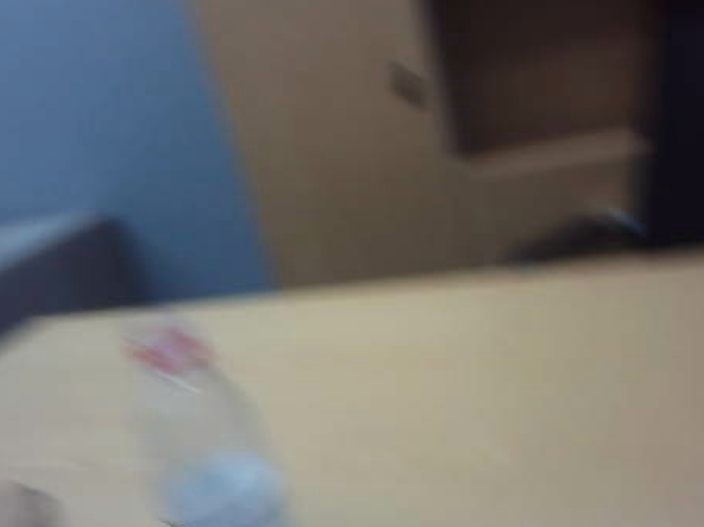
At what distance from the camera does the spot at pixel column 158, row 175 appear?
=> 235.4 cm from the camera.
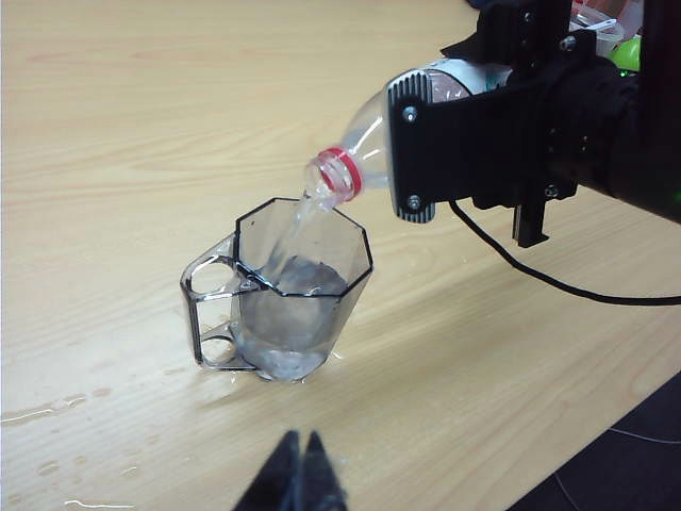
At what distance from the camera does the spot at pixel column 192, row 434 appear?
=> 28.7 cm from the camera.
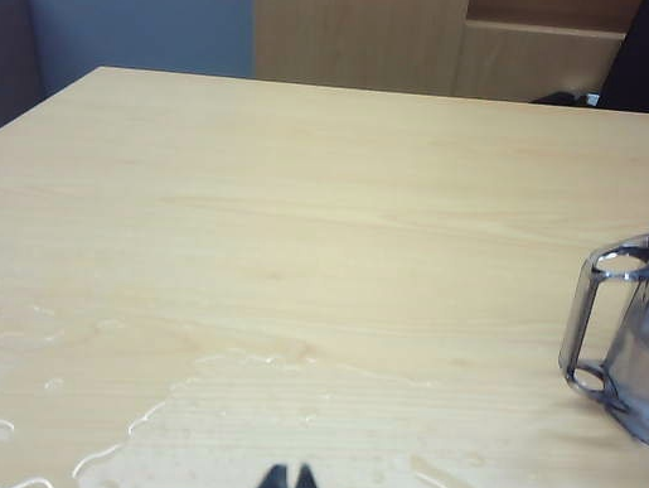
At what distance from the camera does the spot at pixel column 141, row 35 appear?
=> 209.7 cm from the camera.
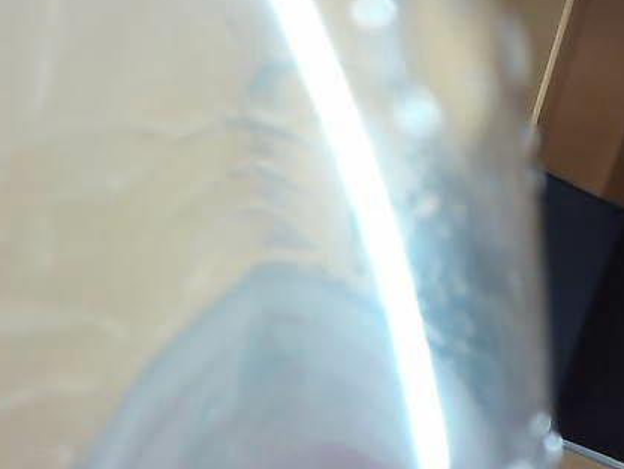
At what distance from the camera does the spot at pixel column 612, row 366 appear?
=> 100.8 cm from the camera.
